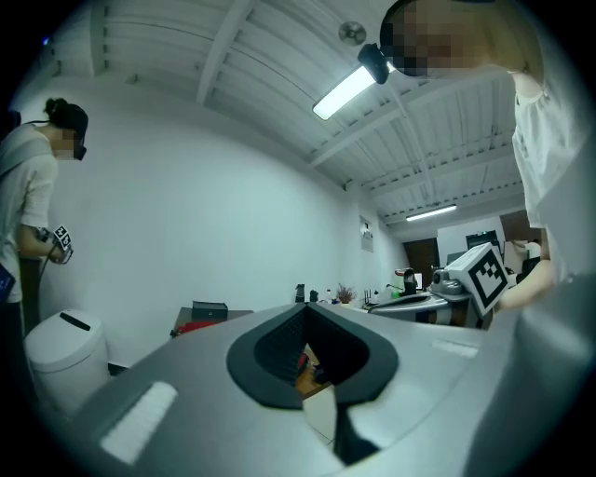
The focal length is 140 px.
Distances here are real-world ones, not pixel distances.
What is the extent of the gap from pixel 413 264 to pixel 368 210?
10.793 feet

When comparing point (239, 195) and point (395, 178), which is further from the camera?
point (395, 178)

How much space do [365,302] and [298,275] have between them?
119.6 centimetres

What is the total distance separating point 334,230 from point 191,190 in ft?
6.076

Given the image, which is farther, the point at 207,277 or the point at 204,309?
the point at 207,277

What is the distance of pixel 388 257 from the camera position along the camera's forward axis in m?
3.488

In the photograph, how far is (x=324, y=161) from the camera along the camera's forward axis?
213.3cm

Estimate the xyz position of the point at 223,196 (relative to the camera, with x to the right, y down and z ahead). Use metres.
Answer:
(-0.688, -0.370, 1.129)

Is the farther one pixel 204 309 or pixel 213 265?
pixel 213 265

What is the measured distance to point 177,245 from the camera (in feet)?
2.792

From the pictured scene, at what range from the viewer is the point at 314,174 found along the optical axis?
203.0 cm

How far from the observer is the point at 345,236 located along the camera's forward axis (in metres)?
2.267

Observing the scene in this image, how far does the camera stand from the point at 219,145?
114.2cm

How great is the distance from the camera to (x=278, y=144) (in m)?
1.667

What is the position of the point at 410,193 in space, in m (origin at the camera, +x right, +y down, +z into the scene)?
(2.500, -1.017, 2.657)

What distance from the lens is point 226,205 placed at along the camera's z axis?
114.5 cm

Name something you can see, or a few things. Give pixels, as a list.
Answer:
- backpack (198, 326)

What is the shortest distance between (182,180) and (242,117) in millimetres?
1132
